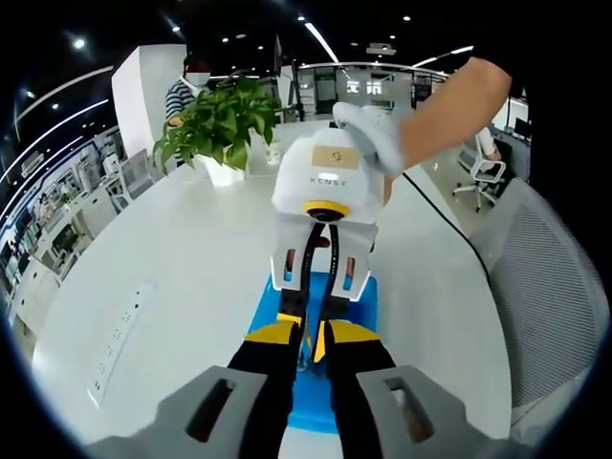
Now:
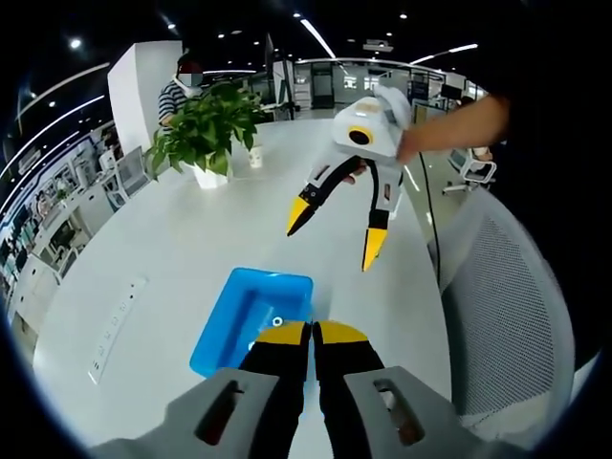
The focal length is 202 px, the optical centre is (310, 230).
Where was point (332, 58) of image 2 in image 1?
[335, 63]
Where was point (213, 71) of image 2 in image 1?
[217, 76]
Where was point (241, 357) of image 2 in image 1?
hidden
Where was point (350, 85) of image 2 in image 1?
[353, 90]
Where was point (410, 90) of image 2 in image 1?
[414, 93]
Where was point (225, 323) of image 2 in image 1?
hidden
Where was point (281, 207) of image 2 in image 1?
hidden
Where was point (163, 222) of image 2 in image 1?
[173, 221]
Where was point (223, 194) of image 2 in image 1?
[239, 192]
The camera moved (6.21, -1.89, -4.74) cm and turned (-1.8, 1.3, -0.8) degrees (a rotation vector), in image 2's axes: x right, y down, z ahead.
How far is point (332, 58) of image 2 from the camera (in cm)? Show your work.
In image 1: (335, 63)
Lens distortion: too large to triangulate
Depth by eye ~ 416.2 cm
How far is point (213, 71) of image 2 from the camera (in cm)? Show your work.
In image 1: (217, 76)
Lens distortion: too large to triangulate
Depth by eye ~ 372.5 cm
